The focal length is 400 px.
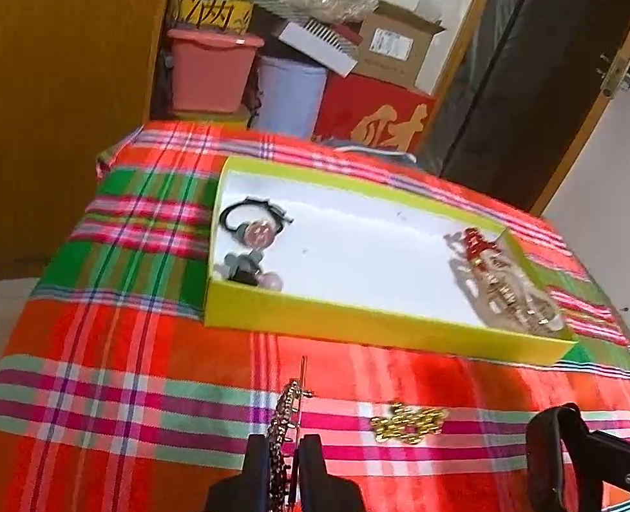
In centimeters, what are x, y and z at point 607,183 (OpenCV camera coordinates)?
(145.5, -45.4, 157.5)

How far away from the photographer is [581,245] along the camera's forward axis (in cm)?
173.3

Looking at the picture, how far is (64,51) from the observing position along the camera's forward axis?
50.4 centimetres

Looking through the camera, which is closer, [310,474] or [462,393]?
[310,474]

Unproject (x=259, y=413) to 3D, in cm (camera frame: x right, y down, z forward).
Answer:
(-2.6, 7.5, 17.9)

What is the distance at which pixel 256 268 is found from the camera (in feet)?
0.766

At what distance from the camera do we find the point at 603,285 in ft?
5.238

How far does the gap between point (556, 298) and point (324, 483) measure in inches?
15.32

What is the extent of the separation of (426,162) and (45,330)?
1960 mm

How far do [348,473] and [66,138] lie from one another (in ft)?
2.377

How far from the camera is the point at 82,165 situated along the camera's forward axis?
658mm

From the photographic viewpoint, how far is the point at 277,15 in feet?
2.833

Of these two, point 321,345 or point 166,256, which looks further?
point 166,256

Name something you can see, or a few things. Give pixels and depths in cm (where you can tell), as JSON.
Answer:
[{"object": "beaded hairpin", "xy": [285, 427], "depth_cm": 11.9}, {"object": "gold chain", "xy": [408, 422]}]

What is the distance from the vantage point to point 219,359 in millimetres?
196

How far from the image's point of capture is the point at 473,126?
1824 mm

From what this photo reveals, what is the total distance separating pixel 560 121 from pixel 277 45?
1.645 metres

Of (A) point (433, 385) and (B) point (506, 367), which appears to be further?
(B) point (506, 367)
